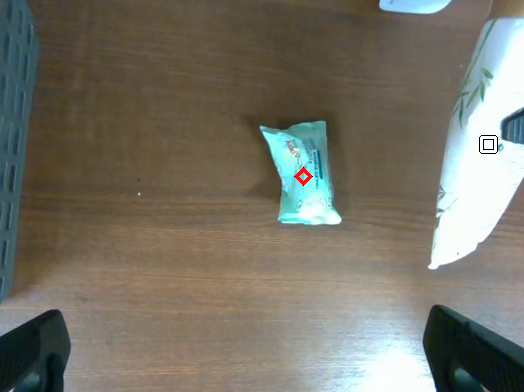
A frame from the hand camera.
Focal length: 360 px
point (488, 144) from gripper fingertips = 0.28 m
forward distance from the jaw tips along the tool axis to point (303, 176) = 0.30 m
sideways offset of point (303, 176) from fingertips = 0.06 m right
